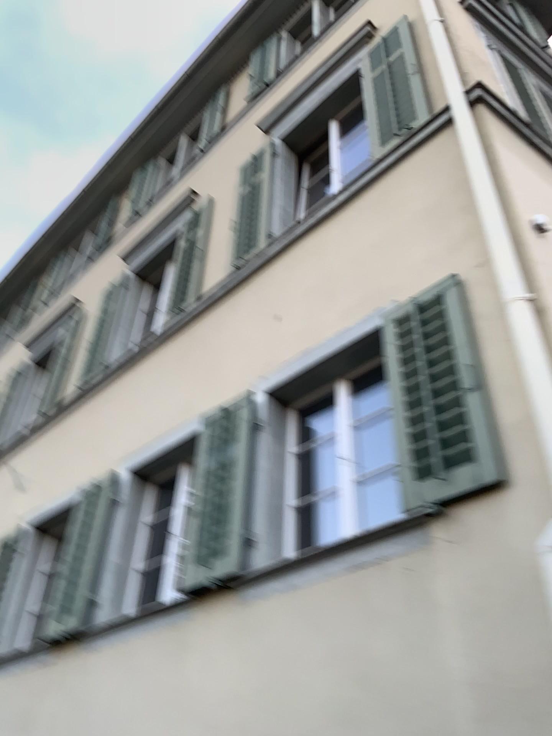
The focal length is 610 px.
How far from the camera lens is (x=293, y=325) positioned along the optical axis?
13.8ft

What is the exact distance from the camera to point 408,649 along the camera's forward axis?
2.37 meters

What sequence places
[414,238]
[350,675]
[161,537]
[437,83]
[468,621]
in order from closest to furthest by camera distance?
1. [468,621]
2. [350,675]
3. [414,238]
4. [437,83]
5. [161,537]

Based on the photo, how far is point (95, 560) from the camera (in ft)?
14.8

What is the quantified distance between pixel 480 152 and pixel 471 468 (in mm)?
1940

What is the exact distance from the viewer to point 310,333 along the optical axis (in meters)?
4.00

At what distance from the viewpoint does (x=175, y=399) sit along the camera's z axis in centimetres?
497

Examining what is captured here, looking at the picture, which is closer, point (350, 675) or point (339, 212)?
point (350, 675)

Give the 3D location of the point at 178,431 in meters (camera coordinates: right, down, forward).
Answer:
(-0.73, 0.53, 4.64)

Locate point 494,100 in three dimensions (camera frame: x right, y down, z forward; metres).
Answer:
(1.47, -1.74, 4.12)

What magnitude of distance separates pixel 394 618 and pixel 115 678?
211cm

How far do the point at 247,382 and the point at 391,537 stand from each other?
1.85 m

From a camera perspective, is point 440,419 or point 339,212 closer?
point 440,419

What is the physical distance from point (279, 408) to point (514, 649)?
2155 millimetres

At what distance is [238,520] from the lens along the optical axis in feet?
11.3

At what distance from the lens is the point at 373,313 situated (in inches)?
142

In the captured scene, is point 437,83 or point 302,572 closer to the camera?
point 302,572

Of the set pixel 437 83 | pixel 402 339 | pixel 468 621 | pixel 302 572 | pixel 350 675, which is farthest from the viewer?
pixel 437 83

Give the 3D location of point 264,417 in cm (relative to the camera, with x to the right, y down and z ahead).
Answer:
(-6, 35, 383)

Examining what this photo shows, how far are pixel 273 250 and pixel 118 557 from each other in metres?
2.60

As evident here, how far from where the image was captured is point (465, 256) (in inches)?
126

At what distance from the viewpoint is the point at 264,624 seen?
119 inches

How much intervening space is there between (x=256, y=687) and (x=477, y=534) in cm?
131
